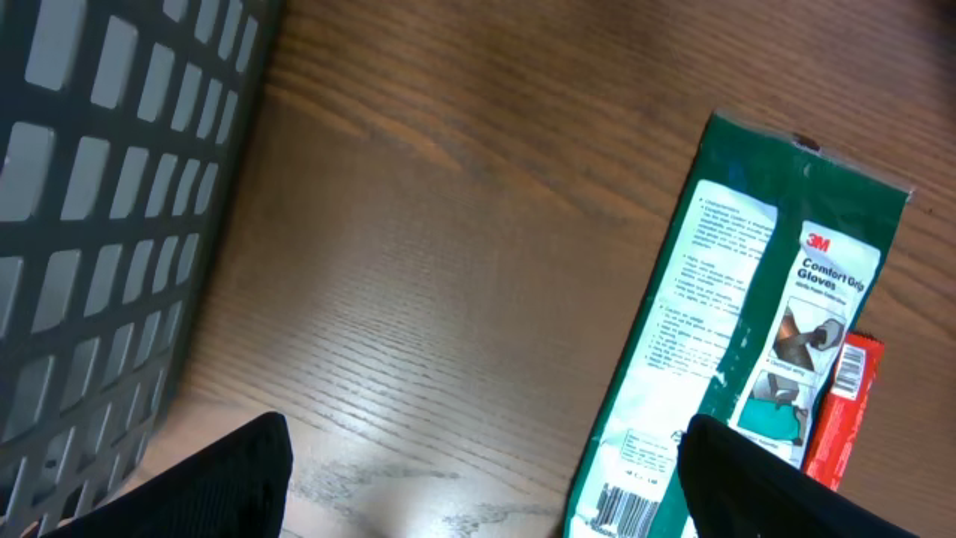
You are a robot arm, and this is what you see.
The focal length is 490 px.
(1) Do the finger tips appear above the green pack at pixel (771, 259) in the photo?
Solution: No
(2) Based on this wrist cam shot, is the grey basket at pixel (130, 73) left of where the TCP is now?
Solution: Yes
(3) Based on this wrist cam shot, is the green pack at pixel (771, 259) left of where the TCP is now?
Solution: No
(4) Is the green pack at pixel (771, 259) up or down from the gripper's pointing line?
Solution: Down
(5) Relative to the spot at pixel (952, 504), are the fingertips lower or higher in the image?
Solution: Higher
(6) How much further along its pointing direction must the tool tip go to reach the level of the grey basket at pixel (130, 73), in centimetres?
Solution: Around 9.3 centimetres
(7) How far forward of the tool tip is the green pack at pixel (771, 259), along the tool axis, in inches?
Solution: Around 7.6 inches
